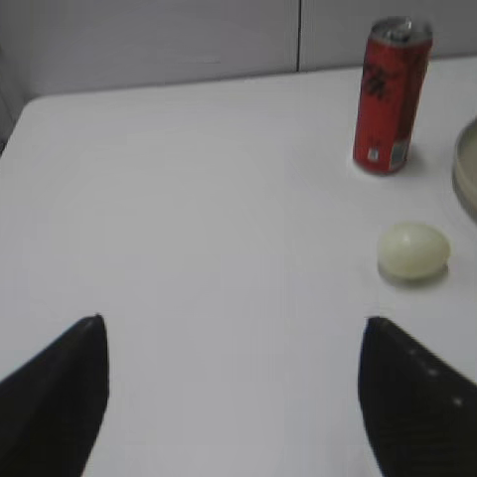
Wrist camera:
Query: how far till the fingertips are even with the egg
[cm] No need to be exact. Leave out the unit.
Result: 27
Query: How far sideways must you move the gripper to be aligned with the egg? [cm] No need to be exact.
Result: right 15
